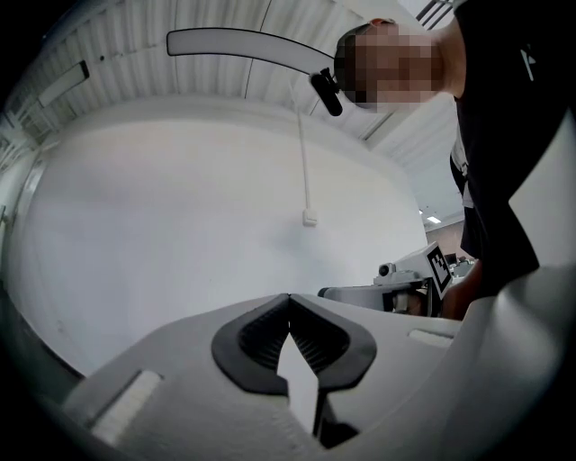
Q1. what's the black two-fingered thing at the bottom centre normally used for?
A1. It's a gripper, used for grasping and holding objects.

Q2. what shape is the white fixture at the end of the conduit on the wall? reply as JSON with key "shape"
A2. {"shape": "rectangular"}

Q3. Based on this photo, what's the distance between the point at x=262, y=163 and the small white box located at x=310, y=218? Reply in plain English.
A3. Just about 51 centimeters.

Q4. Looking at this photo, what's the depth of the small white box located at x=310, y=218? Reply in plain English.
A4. Close to 82 centimeters.

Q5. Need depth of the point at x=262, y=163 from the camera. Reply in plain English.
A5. It's about 89 centimeters away.

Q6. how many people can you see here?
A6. There is one person in view.

